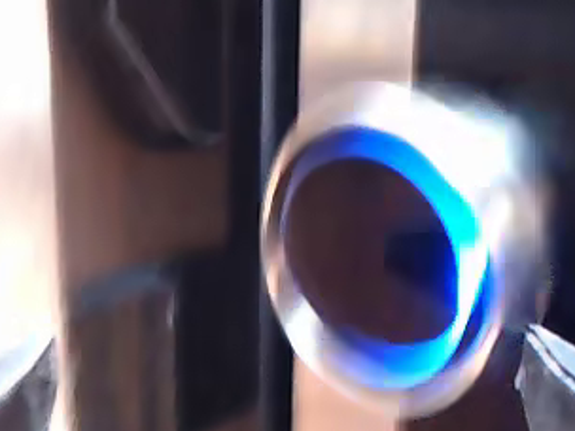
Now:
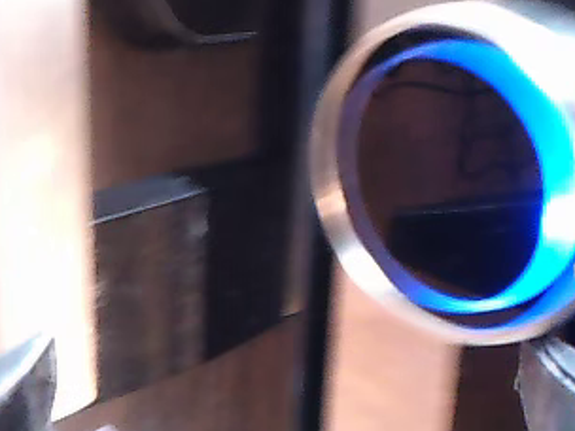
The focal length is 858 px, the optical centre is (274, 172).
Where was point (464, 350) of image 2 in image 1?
[410, 423]
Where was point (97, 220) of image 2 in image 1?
[70, 309]
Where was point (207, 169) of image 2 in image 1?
[176, 261]
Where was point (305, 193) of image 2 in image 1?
[262, 280]
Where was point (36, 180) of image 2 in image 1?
[10, 272]
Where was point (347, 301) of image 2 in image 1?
[300, 380]
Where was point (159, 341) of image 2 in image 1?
[135, 428]
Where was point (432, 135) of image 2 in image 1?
[356, 214]
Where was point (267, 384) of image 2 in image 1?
out of view
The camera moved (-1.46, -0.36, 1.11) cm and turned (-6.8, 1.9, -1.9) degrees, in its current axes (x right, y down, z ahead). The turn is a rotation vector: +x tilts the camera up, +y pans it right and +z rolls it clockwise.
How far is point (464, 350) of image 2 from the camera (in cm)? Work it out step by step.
Same point in image 1: (410, 423)
Lens distortion: small
Corrected for the turn = (410, 423) rotated by (6.8, -1.9, 1.9) degrees = (371, 319)
Disparity in x = 371 - 464 = -93 px
Pixels from centre = 371 - 274 = 97 px
Depth = (focal length * move right - pixels from centre * move ahead) / disparity = (858 * (-1.46) - 97 * 1.11) / (-93) = (-1252.68 - 107.67) / (-93) = -1360.35 / (-93) = 14.6 cm
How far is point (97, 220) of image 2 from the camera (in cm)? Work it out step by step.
Same point in image 1: (70, 309)
Lens distortion: small
Corrected for the turn = (70, 309) rotated by (6.8, -1.9, 1.9) degrees = (39, 200)
Disparity in x = 39 - 97 = -58 px
Pixels from centre = 39 - 274 = -235 px
Depth = (focal length * move right - pixels from centre * move ahead) / disparity = (858 * (-1.46) - (-235) * 1.11) / (-58) = (-1252.68 - (-260.85)) / (-58) = -991.83 / (-58) = 17.1 cm
